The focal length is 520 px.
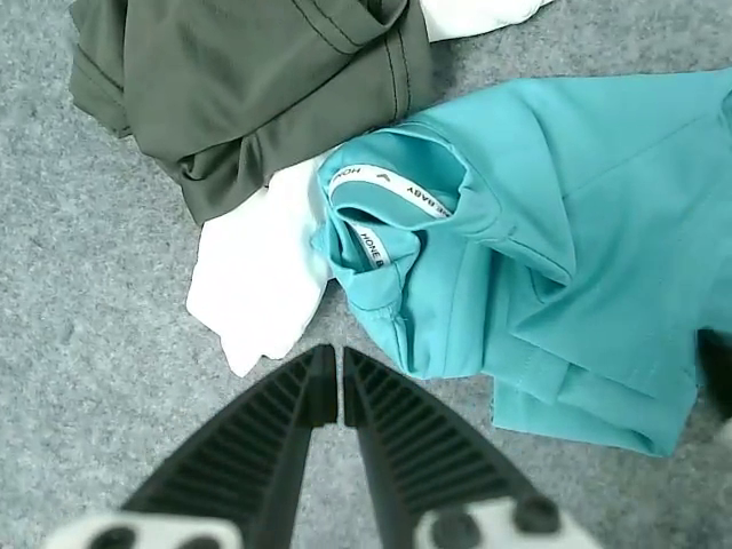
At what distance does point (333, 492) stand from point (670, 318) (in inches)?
7.17

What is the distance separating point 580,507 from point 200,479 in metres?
0.227

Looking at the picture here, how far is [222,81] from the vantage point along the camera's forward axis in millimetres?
208

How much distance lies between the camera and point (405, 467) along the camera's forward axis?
9.1cm

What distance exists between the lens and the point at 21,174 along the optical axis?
0.280 meters

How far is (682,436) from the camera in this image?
248 mm

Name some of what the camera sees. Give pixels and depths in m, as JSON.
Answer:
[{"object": "white shirt", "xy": [257, 276], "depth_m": 0.238}]

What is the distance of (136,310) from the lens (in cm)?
27.5

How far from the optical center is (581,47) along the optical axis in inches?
9.94

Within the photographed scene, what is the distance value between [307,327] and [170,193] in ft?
0.330

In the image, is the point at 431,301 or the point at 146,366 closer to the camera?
the point at 431,301

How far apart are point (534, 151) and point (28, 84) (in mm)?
265

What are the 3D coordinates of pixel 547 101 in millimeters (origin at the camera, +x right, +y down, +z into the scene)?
(83, -79, 235)

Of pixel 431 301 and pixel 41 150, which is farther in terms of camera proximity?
pixel 41 150

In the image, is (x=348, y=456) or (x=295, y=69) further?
(x=348, y=456)

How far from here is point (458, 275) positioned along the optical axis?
22.9 cm

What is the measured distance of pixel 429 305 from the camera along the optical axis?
9.20 inches

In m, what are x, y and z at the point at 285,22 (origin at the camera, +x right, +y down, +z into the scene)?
(-0.031, -0.099, 0.202)
